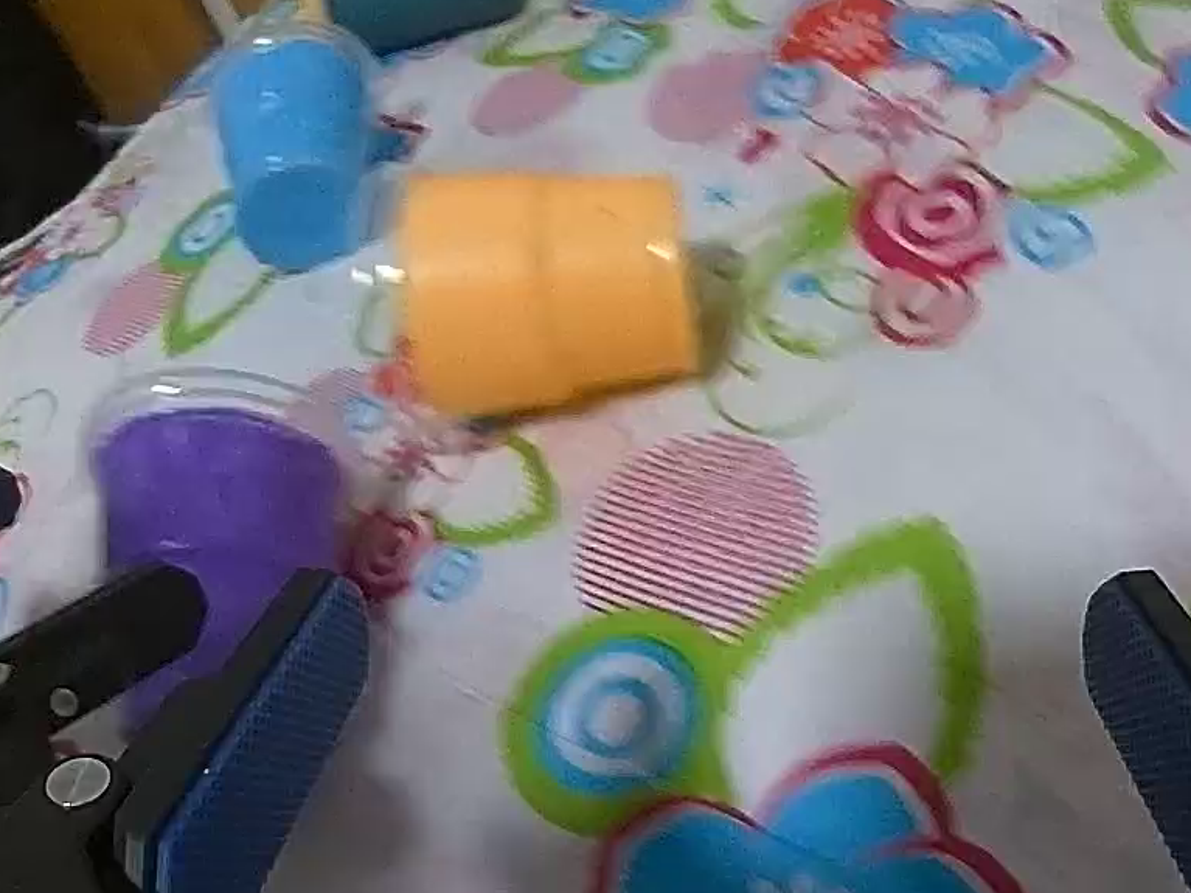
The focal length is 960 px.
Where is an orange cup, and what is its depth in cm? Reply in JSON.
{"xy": [545, 288], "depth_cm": 22.8}
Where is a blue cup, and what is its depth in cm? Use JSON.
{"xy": [295, 120], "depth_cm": 32.5}
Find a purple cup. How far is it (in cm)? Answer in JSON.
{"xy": [218, 485], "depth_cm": 18.4}
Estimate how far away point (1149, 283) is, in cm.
24.9
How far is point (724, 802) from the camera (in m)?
0.18
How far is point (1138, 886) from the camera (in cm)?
14.7
